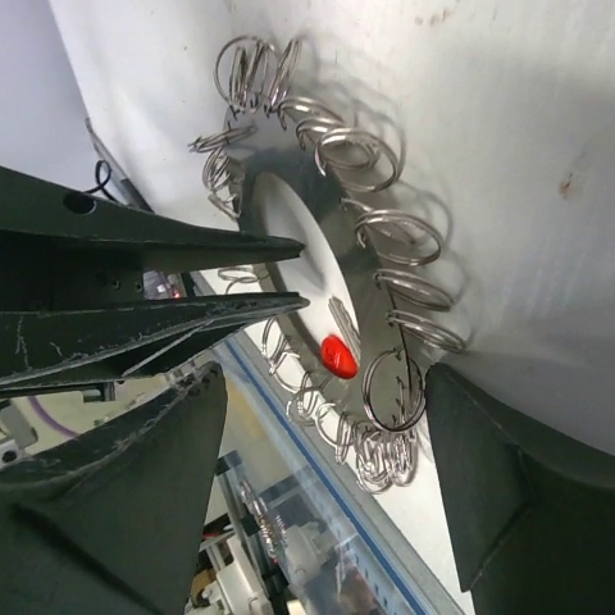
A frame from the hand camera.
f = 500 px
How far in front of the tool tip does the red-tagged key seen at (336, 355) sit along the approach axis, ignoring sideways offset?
Approx. 37 mm

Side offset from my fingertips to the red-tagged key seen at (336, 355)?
3 mm right

